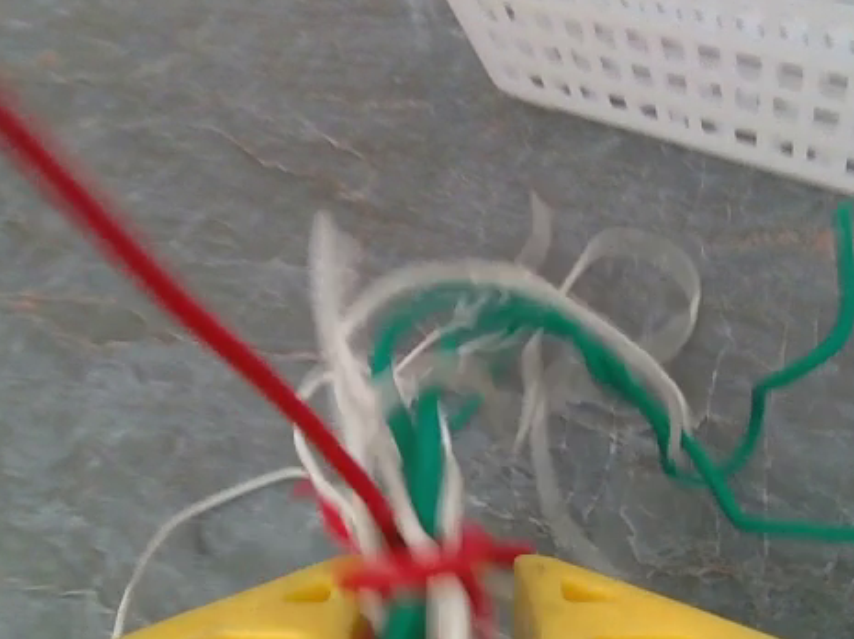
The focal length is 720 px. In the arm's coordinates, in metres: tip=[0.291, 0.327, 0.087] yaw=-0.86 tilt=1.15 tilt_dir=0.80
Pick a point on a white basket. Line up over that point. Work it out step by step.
White basket: at (735, 52)
Going straight down, the gripper lands at: (451, 590)
Offset right in the image ≈ 0.071 m
Offset up in the image ≈ 0.136 m
Image right, in the arm's axes = (cos(yaw), sin(yaw)) = (cos(-0.86), sin(-0.86)) = (0.652, -0.758)
Image up, in the arm's axes = (-sin(yaw), cos(yaw)) = (0.758, 0.652)
Move = offset right × image right + offset up × image up = 0.071 × (0.652, -0.758) + 0.136 × (0.758, 0.652) = (0.149, 0.035) m
Target = tip + move = (0.291, 0.327) + (0.149, 0.035) = (0.440, 0.362) m
Distance to move = √(0.149² + 0.035²) = 0.153 m
Already lined up (within 0.02 m)? 0.153 ≥ 0.02, so no
